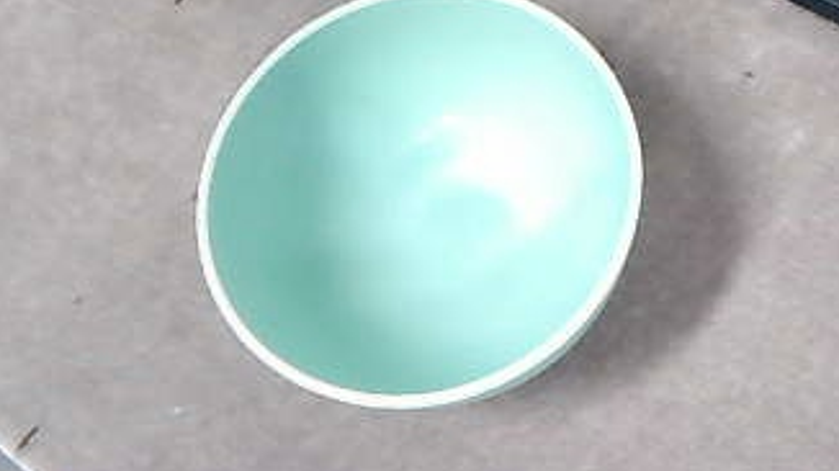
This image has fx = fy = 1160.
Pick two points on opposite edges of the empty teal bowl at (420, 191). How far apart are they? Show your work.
Physical span: about 11.9 cm
Opposite edges: (199, 196), (639, 196)
Span in pixels = 639 - 199 = 440 px
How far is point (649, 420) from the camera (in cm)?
32.9
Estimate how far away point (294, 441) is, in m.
0.348
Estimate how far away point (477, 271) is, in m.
0.352
